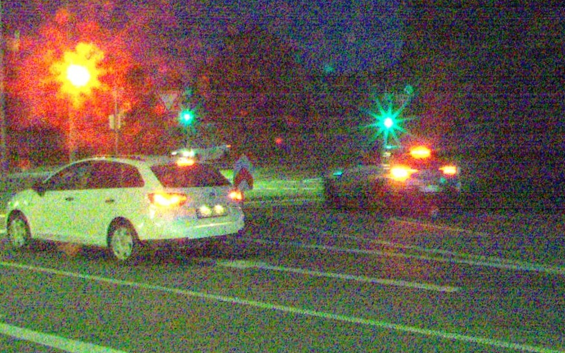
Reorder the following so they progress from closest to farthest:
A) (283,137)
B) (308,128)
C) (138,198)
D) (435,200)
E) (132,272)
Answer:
(132,272) → (138,198) → (435,200) → (283,137) → (308,128)

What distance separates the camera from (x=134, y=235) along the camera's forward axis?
9.55 metres

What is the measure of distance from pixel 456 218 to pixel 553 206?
4.48 m

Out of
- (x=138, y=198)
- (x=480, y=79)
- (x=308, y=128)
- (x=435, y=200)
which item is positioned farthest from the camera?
(x=308, y=128)

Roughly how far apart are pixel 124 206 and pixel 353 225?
18.7 feet

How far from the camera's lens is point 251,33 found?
6915 cm

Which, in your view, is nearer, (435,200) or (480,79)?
(435,200)

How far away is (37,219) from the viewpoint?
430 inches

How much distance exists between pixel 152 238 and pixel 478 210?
9.94 metres

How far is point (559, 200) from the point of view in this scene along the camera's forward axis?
732 inches

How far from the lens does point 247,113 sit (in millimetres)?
69955

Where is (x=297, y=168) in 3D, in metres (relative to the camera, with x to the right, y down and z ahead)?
(0.95, -0.44, 38.65)

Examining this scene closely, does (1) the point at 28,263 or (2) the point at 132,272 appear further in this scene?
(1) the point at 28,263

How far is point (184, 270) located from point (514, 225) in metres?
7.65

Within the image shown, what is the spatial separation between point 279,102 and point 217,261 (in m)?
61.9

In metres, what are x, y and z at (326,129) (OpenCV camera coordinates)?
(4.82, -4.88, 73.14)

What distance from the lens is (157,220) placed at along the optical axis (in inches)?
367

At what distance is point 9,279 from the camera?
8760 mm

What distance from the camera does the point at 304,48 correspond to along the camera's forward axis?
69.4m

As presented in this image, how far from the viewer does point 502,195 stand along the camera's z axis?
66.4 ft

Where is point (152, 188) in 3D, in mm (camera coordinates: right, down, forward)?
(-1650, 142, 9460)

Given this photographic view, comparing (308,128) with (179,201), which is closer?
(179,201)

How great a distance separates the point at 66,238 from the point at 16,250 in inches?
49.9
